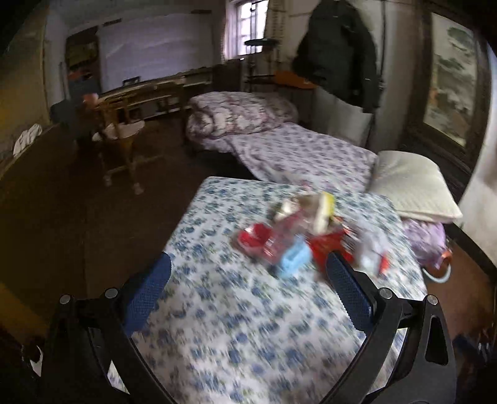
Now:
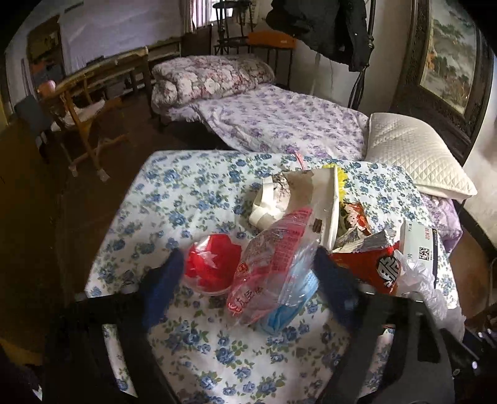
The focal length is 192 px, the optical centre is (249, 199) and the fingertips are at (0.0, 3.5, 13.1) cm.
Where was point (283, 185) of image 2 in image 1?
[296, 203]
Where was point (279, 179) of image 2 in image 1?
[293, 199]
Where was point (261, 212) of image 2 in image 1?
[281, 215]
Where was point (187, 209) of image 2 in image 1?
[236, 214]
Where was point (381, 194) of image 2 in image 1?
[364, 214]
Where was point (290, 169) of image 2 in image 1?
[300, 194]
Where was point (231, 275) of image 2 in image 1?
[264, 243]
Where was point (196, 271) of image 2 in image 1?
[246, 240]
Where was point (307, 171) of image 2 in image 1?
[309, 195]
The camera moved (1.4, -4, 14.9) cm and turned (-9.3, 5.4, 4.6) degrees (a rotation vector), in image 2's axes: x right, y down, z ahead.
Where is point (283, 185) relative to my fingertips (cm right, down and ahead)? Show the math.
Same point in image 1: (296, 203)
Lens distortion: small
Without the rotation = (296, 203) rotated by (9.3, -5.4, -4.6) degrees = (277, 169)
Disparity in y = 169 - 185 = -16 px
Pixels from centre = 169 - 199 = -30 px
Depth = (focal length * move down - pixels from centre * move ahead) / disparity = (192 * (-4) - (-30) * 14.9) / (-16) = (-768 - (-447)) / (-16) = -321 / (-16) = 20.1 cm
Right of the camera: about 3.7 cm
Down from the camera: about -1.4 cm
Offset = (right, down, depth) - fingertips = (3.7, -1.4, 20.1) - (0.0, 3.5, 13.1) = (3.7, -4.9, 7.0) cm
Between the fingers? no
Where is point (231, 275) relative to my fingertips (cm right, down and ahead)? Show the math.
Same point in image 1: (264, 243)
Lens distortion: small
Without the rotation = (264, 243) rotated by (9.3, -5.4, -4.6) degrees = (248, 210)
Disparity in y = 210 - 275 = -65 px
Pixels from centre = 210 - 199 = 11 px
Depth = (focal length * move down - pixels from centre * move ahead) / disparity = (192 * (-4) - 11 * 14.9) / (-65) = (-768 - 163.9) / (-65) = -931.9 / (-65) = 14.3 cm
Right of the camera: about -1.4 cm
Down from the camera: about 6.1 cm
Offset = (right, down, depth) - fingertips = (-1.4, 6.1, 14.3) - (0.0, 3.5, 13.1) = (-1.4, 2.6, 1.2) cm
Between the fingers? no
